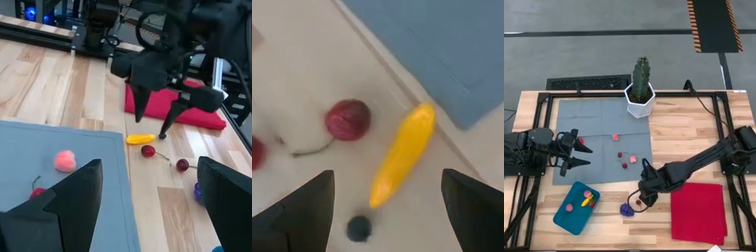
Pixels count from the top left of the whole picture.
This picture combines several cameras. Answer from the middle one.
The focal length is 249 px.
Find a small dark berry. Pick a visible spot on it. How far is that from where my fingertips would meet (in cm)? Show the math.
Where the fingertips would meet: at (388, 178), depth ≈ 10.9 cm
Small dark berry: at (359, 227), depth ≈ 14.3 cm
Ahead = object depth − fingertip depth = 14.3 − 10.9 = 3.4 cm
Right of the fingertips ≈ -1.4 cm
Down from the fingertips ≈ 3.5 cm
Distance = √(ahead² + right² + down²) = √(3.4² + (-1.4)² + 3.5²) = 5.1 cm
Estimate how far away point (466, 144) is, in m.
0.14
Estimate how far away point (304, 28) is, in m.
0.14
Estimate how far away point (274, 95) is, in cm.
14.5
